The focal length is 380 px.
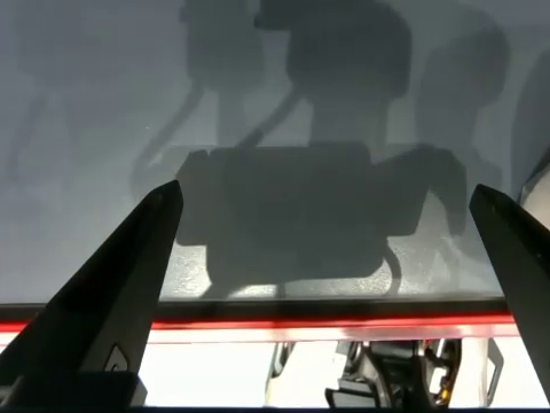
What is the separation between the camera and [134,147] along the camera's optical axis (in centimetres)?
14.7

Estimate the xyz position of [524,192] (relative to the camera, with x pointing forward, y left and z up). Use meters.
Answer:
(0.145, -0.100, 0.006)

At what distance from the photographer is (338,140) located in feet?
0.48

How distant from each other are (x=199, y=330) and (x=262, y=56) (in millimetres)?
109

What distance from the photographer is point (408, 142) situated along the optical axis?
147 millimetres

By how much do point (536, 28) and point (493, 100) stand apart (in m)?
0.03

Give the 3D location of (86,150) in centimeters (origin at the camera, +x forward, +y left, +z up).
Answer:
(14.8, 7.0, 2.1)

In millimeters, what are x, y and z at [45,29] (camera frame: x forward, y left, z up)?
(144, 82, 64)

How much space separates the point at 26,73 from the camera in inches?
5.74

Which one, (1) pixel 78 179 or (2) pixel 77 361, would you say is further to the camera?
(1) pixel 78 179

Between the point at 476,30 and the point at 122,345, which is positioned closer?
the point at 122,345

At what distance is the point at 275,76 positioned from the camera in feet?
0.47

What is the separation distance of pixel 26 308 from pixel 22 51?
0.10 metres

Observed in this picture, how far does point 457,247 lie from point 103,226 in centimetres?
14.1

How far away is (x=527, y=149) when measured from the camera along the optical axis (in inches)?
5.75

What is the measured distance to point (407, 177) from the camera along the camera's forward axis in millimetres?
148

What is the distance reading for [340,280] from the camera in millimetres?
153

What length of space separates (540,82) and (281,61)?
102 millimetres

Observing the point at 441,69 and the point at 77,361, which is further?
the point at 441,69

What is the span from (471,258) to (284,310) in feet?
0.26

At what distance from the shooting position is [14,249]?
152mm
